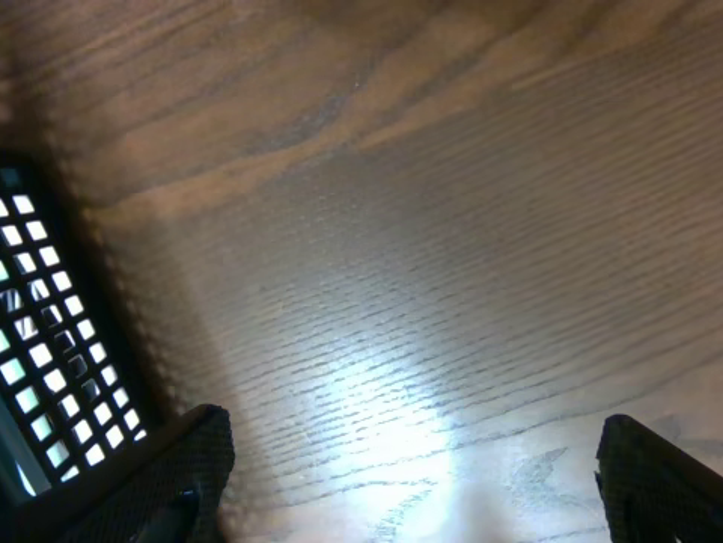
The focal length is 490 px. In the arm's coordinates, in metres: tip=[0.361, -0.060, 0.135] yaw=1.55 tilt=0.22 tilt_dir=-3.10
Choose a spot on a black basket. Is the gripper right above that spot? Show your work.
Black basket: at (42, 398)
Going straight down, the gripper lands at: (417, 277)
Offset right in the image ≈ -0.146 m
Offset up in the image ≈ -0.036 m
Image right, in the arm's axes = (cos(yaw), sin(yaw)) = (cos(1.55), sin(1.55)) = (0.021, 1.000)
Image up, in the arm's axes = (-sin(yaw), cos(yaw)) = (-1.000, 0.021)
Move = offset right · image right + offset up · image up = -0.146 · (0.021, 1.000) + (-0.036) · (-1.000, 0.021) = (0.033, -0.147) m
Target = tip + move = (0.361, -0.060) + (0.033, -0.147) = (0.394, -0.207) m
Distance to move = √(0.033² + (-0.147)²) = 0.151 m
Lined up (within 0.02 m)? 0.151 ≥ 0.02, so no
